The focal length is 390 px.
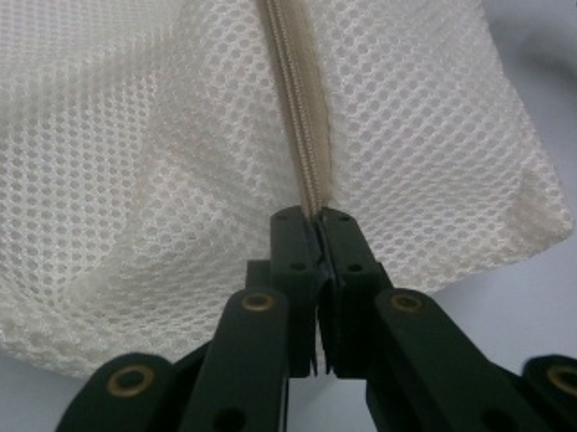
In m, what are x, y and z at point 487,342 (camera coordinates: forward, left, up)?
(0.172, -0.086, -0.055)

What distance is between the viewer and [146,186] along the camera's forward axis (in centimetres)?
12.3

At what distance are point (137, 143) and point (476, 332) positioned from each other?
163mm

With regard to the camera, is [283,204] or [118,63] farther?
[118,63]

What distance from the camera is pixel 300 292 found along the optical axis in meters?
0.077

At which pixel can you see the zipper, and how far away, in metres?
[296, 99], 0.113 metres

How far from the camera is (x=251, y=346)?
0.060 meters

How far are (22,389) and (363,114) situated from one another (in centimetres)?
11.2

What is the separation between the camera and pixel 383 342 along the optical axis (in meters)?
0.068

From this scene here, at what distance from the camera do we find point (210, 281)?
120 millimetres

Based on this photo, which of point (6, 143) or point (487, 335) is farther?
point (487, 335)

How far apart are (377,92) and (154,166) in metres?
0.074

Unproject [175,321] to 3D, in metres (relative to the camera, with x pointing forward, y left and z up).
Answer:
(0.108, 0.031, -0.029)

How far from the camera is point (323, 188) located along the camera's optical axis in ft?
0.387

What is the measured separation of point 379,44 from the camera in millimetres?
111

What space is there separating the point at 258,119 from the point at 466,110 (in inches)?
2.46

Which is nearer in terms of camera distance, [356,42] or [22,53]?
[356,42]

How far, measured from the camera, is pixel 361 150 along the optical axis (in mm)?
115
